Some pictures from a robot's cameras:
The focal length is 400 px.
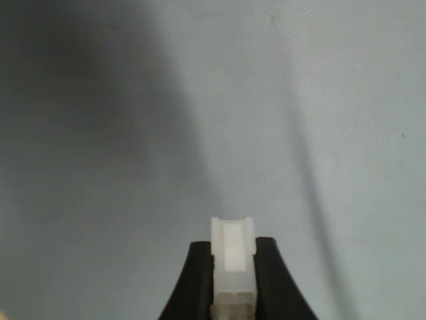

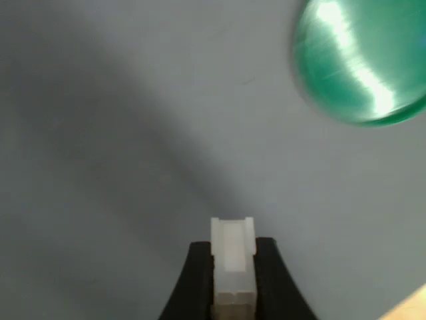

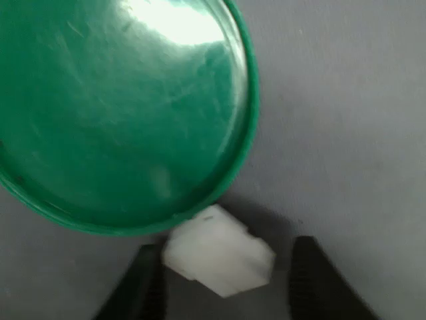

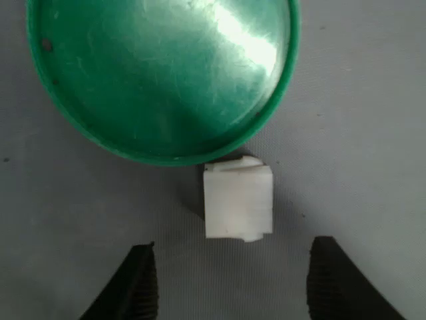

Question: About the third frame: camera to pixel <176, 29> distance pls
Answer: approx. 0.117m

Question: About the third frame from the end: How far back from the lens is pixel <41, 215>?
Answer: approx. 0.228m

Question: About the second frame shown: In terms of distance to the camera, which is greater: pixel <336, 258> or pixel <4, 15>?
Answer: pixel <336, 258>

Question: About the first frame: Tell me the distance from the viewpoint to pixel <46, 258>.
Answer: approx. 0.172m

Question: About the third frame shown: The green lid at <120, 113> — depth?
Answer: approx. 0.124m

